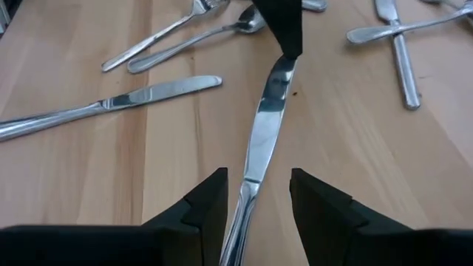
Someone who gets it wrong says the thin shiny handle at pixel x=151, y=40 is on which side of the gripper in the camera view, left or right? right
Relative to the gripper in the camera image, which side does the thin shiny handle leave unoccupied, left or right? right
